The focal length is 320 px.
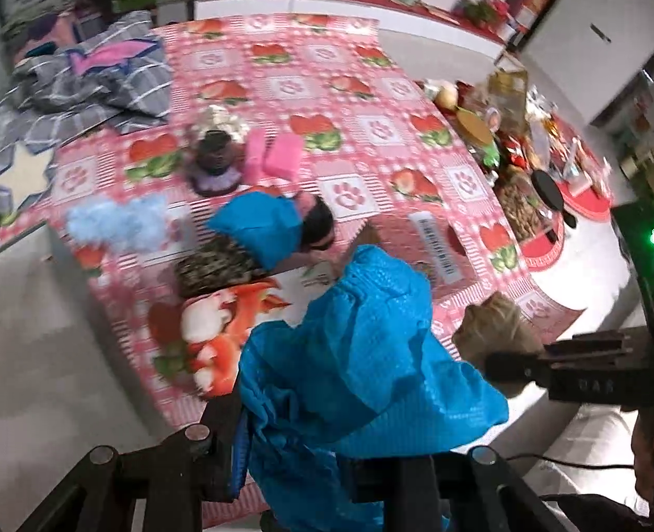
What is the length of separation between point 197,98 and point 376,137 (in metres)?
0.303

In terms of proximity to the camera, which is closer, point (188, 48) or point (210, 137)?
point (210, 137)

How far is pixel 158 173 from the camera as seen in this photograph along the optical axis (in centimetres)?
36.7

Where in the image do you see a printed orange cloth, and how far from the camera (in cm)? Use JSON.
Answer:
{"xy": [225, 336], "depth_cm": 25.0}

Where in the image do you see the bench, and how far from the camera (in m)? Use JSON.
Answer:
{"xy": [17, 352], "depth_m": 0.222}

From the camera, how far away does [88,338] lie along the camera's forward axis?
0.261 m

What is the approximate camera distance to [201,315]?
0.253 meters

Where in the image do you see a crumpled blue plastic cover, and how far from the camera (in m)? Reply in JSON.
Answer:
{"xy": [366, 368], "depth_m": 0.070}

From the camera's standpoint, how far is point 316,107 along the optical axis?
498 millimetres

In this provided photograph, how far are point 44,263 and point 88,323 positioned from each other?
0.282 feet

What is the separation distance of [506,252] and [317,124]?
37.5cm

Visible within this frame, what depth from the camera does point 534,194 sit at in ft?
2.040

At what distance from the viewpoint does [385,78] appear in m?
0.603

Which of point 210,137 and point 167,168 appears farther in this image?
point 167,168

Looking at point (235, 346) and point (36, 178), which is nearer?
point (235, 346)

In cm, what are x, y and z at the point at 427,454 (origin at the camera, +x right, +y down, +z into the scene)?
(2.6, 4.5, 6.5)

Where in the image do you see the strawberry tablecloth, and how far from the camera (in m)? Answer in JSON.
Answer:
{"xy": [351, 90], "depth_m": 0.549}

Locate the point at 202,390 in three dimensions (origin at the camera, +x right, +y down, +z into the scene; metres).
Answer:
(-0.099, 0.100, 0.230)

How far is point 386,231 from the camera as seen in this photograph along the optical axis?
0.771 feet

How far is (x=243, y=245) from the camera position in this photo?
28.3 cm

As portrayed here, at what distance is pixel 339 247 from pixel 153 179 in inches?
10.07

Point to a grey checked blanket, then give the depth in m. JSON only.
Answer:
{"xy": [89, 86], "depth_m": 0.319}
